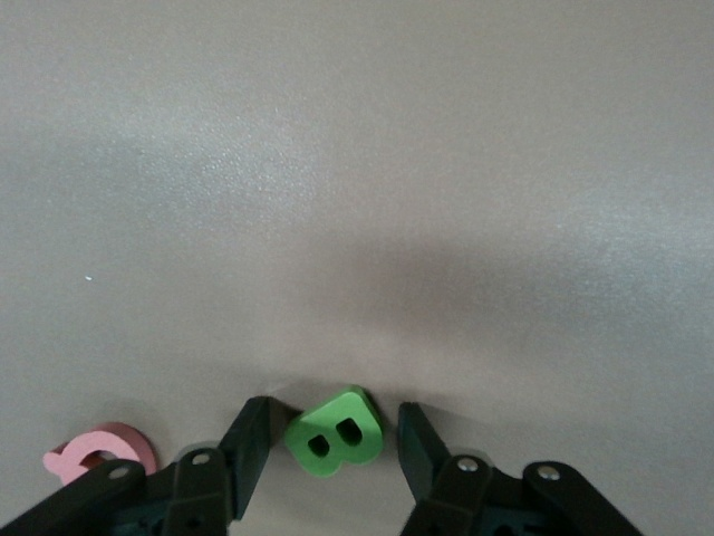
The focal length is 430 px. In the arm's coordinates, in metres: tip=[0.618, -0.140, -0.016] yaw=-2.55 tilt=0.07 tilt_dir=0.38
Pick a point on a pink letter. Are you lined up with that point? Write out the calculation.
Pink letter: at (100, 451)
Where the gripper would land: (333, 436)
Error right in the picture ~ -0.087 m
Error up in the picture ~ -0.003 m
Picture right, in the arm's axes = (cos(yaw), sin(yaw)) = (cos(-2.55), sin(-2.55)) = (-0.830, -0.558)
Picture up, in the arm's axes = (-sin(yaw), cos(yaw)) = (0.558, -0.830)
Move = error right * picture right + error up * picture up = -0.087 * (-0.830, -0.558) + (-0.003) * (0.558, -0.830) = (0.071, 0.051) m
New position = tip + move = (0.618, -0.140) + (0.071, 0.051) = (0.689, -0.089) m
Distance to move = sqrt(0.071**2 + 0.051**2) = 0.087 m
Lined up (within 0.02 m)? 0.087 >= 0.02, so no
